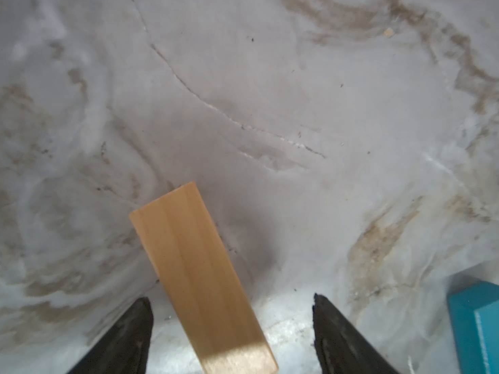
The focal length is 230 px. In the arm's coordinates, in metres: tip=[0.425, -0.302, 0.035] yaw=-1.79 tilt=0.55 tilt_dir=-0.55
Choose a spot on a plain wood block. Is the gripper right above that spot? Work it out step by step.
Plain wood block: pixel (192, 267)
Spot straight below the gripper: (232, 308)
Gap right in the picture ≈ -0.017 m
Gap up in the picture ≈ 0.018 m
Picture right, in the arm's axes = (cos(yaw), sin(yaw)) = (cos(-1.79), sin(-1.79)) = (-0.217, -0.976)
Picture up, in the arm's axes = (-sin(yaw), cos(yaw)) = (0.976, -0.217)
Move = gap right * picture right + gap up * picture up = -0.017 * (-0.217, -0.976) + 0.018 * (0.976, -0.217) = (0.021, 0.013) m
New position = tip + move = (0.425, -0.302) + (0.021, 0.013) = (0.446, -0.289) m
Distance to move = sqrt(0.021^2 + 0.013^2) = 0.025 m
Lined up (within 0.02 m)? 0.025 >= 0.02, so no
